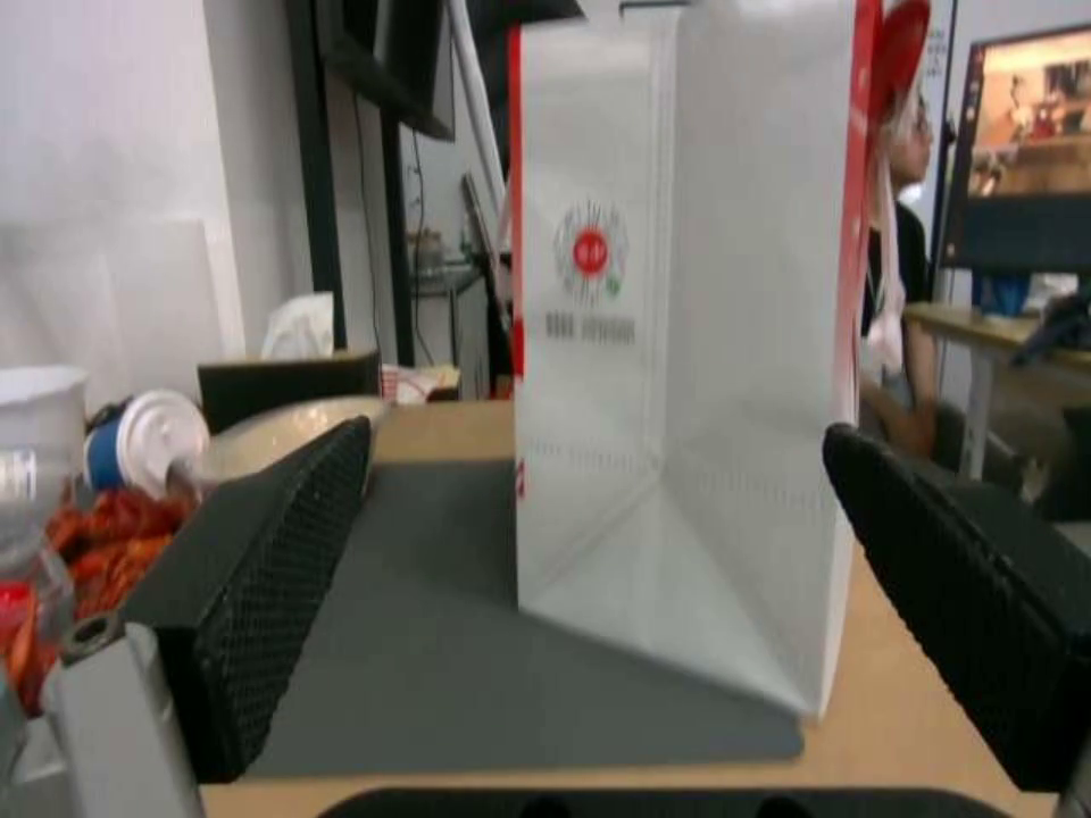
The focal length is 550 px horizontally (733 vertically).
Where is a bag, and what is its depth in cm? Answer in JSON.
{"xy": [683, 342], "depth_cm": 29.8}
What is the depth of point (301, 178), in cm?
100.9
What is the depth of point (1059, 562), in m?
0.077
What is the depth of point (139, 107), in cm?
79.4
